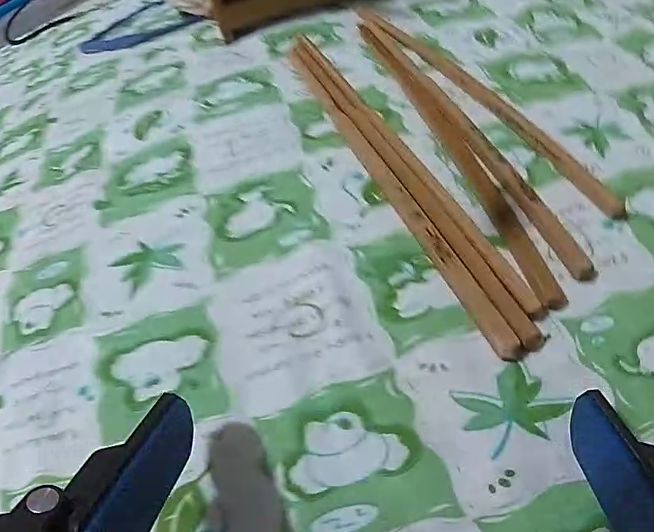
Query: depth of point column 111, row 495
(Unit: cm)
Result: ~7.7 centimeters
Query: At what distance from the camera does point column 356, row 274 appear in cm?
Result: ~15.4 centimeters
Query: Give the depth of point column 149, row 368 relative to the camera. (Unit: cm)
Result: ~14.4 centimeters
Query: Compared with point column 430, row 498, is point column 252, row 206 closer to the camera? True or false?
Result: false
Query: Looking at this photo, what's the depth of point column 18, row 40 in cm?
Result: ~43.8 centimeters
